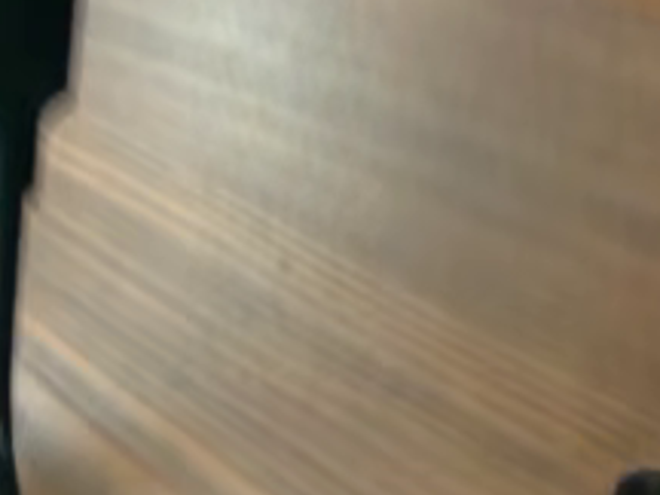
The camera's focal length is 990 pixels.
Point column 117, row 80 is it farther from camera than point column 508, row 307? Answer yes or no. yes
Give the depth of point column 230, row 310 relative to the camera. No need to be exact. around 397 millimetres
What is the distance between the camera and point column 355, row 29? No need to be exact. around 395 millimetres
